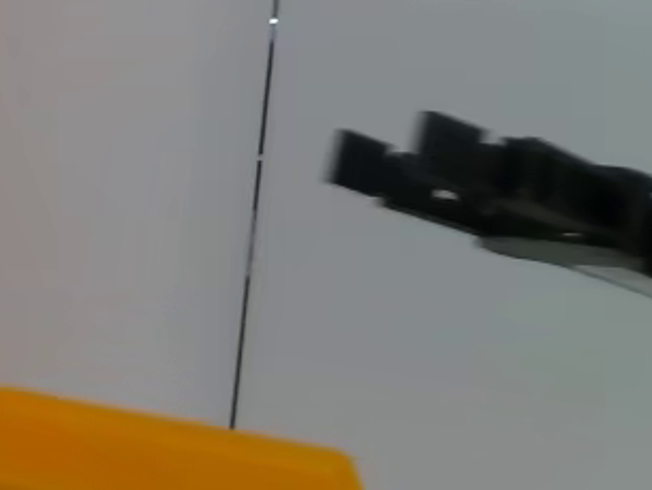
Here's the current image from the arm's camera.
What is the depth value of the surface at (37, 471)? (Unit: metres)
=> Measured from the camera, the surface at (37, 471) is 0.569 metres away.
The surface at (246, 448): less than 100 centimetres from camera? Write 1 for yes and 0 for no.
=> 1
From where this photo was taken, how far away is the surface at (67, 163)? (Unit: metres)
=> The depth of the surface at (67, 163) is 0.714 metres.
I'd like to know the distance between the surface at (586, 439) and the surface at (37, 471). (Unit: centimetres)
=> The Euclidean distance from the surface at (586, 439) to the surface at (37, 471) measures 36.5 centimetres.
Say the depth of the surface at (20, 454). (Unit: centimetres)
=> The distance between the lens and the surface at (20, 454) is 57.5 centimetres.
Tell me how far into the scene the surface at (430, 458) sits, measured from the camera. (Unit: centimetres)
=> Measured from the camera, the surface at (430, 458) is 83.4 centimetres away.
